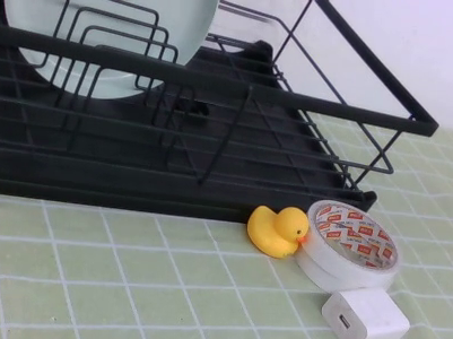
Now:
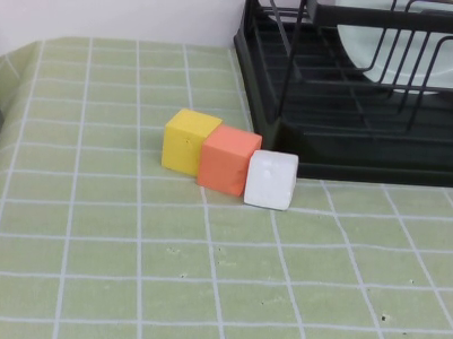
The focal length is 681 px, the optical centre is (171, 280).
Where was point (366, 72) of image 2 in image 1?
[38, 69]
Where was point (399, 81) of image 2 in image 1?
[69, 86]
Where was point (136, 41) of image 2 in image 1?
out of view
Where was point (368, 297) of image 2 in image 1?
out of view
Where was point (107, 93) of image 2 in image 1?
out of view
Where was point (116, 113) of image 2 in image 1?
out of view
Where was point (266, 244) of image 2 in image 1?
out of view
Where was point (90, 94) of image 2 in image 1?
out of view
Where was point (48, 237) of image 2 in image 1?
out of view
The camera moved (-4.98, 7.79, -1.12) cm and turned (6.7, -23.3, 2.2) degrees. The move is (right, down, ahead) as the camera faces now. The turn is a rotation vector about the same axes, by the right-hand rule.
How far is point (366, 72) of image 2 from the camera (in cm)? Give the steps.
Same point in image 1: (38, 69)
Lens distortion: small
Without the rotation = (38, 69) rotated by (-6.7, 23.3, -2.2) degrees = (313, 154)
Parallax in y = 154 - 72 = 82 px
Pixels from centre = 154 - 280 = -126 px
Depth = (focal length · move down - pixels from centre · move ahead) / parallax = (681 · 7.79 - (-126) · (-1.12)) / 82 = (5304.99 - 141.12) / 82 = 5163.87 / 82 = 63.0 cm
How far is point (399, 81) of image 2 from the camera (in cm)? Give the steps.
Same point in image 1: (69, 86)
Lens distortion: small
Without the rotation = (69, 86) rotated by (-6.7, 23.3, -2.2) degrees = (344, 166)
Parallax in y = 166 - 81 = 85 px
Pixels from centre = 166 - 280 = -114 px
Depth = (focal length · move down - pixels from centre · move ahead) / parallax = (681 · 7.79 - (-114) · (-1.12)) / 85 = (5304.99 - 127.68) / 85 = 5177.31 / 85 = 60.9 cm
